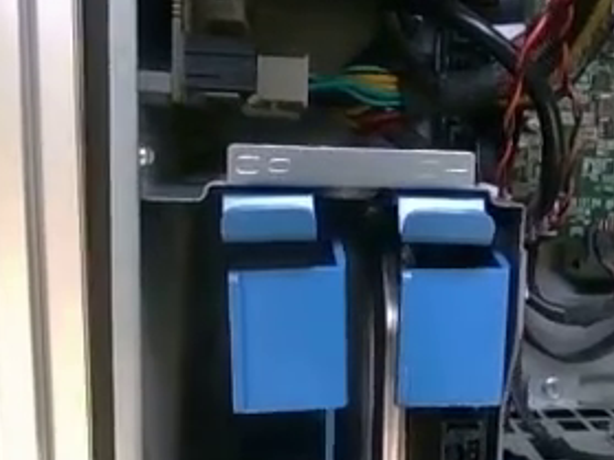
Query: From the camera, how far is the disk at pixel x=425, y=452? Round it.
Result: Roughly 17 cm.
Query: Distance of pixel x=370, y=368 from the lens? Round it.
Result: Roughly 17 cm.
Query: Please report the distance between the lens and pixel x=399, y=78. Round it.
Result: Roughly 24 cm.
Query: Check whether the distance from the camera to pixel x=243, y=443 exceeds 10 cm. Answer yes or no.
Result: Yes.
